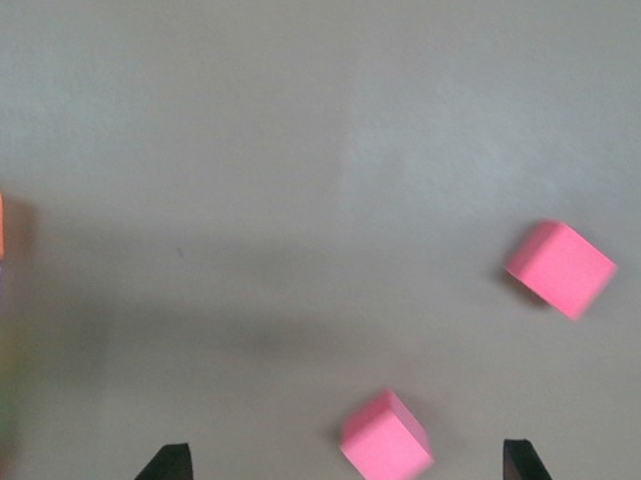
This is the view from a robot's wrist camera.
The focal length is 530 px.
Suppose the pink cube at (384, 441) and the pink block at (557, 263) swapped positions. From the camera's view, which side of the pink block at (557, 263) would the pink cube at (384, 441) sit on, left or right?
1) left
2) right
2
A horizontal scan of the image sees the pink block at (557, 263) before the pink cube at (384, 441). At which edge, right or left, does the scan finish?
1) left
2) right
1
